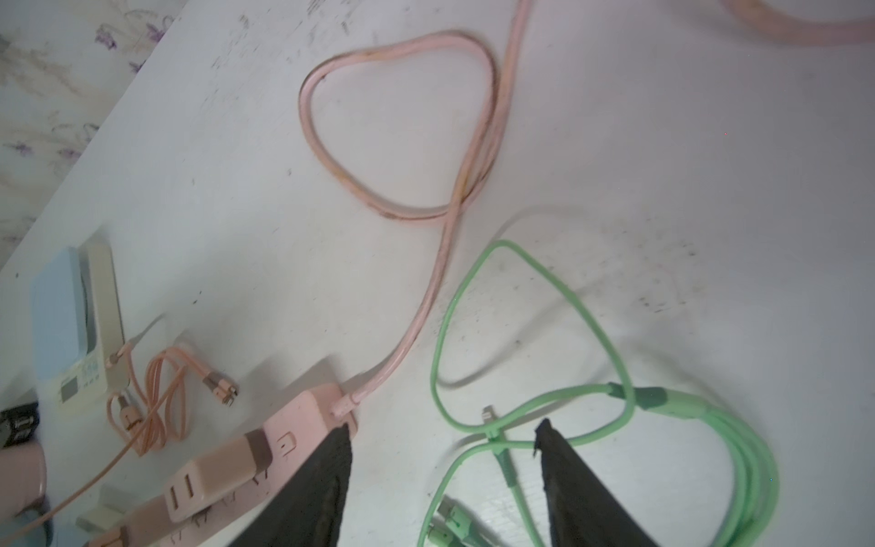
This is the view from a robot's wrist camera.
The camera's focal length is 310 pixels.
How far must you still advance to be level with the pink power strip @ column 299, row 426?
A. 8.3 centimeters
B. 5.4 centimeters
A
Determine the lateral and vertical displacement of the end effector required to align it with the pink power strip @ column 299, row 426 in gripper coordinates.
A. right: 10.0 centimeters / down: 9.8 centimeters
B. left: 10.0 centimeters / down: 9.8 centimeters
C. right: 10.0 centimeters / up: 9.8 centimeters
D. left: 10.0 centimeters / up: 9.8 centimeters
B
